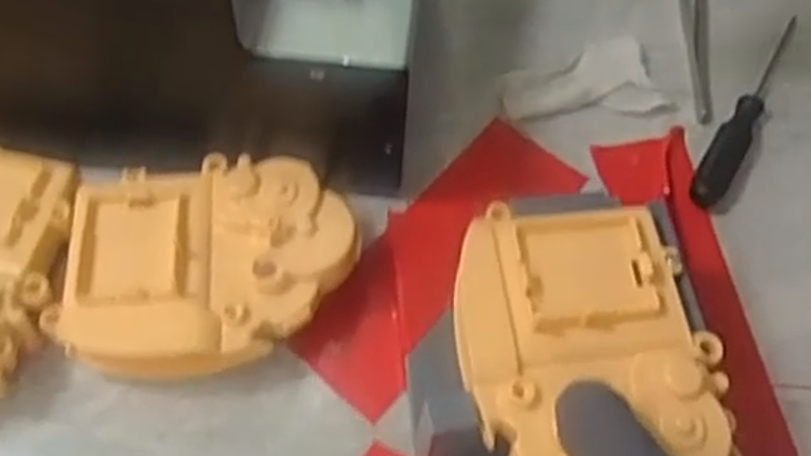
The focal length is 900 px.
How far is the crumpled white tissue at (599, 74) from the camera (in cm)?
39.1
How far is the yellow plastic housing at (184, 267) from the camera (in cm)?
31.6
